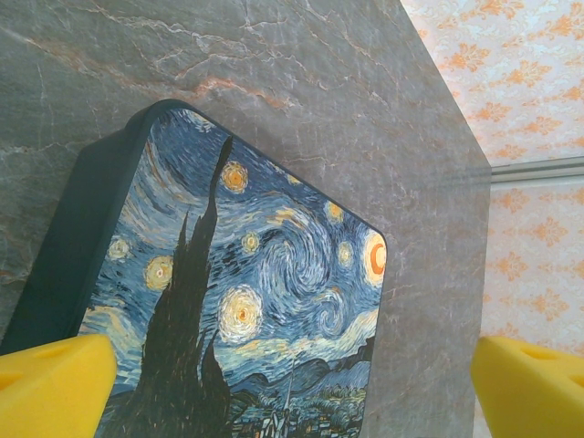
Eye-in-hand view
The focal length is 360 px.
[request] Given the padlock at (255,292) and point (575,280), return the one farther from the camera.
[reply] Point (575,280).
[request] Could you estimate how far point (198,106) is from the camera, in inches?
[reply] 8.6 in.
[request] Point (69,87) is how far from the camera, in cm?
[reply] 16.8 cm.
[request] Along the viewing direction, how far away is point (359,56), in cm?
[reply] 36.3 cm.
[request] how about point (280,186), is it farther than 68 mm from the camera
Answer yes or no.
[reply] Yes.
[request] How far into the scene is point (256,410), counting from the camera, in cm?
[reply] 14.8 cm.
